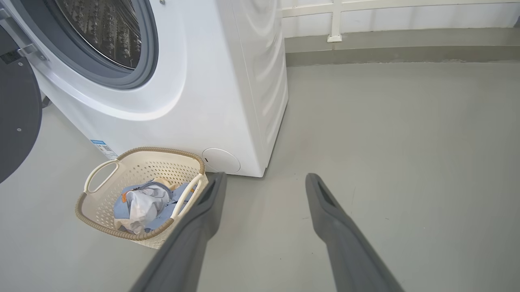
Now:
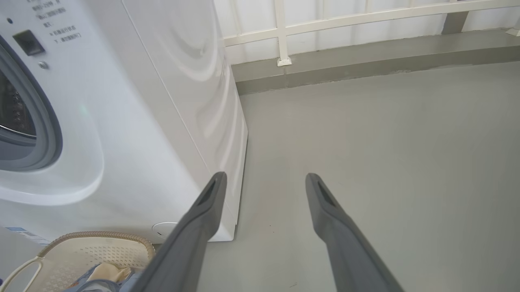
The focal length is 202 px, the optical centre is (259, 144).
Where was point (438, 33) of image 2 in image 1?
[510, 26]
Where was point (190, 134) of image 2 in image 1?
[248, 73]
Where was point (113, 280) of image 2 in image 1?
[168, 187]
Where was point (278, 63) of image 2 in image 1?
[328, 39]
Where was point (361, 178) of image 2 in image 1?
[388, 149]
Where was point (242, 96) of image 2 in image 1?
[288, 67]
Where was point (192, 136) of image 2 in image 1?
[249, 75]
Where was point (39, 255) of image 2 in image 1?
[117, 158]
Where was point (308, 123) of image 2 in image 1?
[347, 98]
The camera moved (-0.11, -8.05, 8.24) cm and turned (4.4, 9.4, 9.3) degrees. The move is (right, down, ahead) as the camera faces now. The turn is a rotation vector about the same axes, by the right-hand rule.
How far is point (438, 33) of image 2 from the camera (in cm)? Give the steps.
Match in image 1: (510, 26)
Lens distortion: too large to triangulate
Depth by eye ≈ 95.7 cm
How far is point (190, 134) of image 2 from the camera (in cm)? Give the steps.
Match in image 1: (248, 73)
Lens distortion: small
Without the rotation = (248, 73) rotated by (-4.4, -9.4, -9.3) degrees = (205, 94)
Shift in y = 94 − 134 = -40 px
Pixels from centre = 94 − 144 = -50 px
Depth = (focal length × move down − pixels from centre × move ahead) ÷ shift = (202 × (-8.05) − (-50) × 8.24) ÷ (-40) = (-1626.1 − (-412)) ÷ (-40) = -1214.1 ÷ (-40) = 30.4 cm
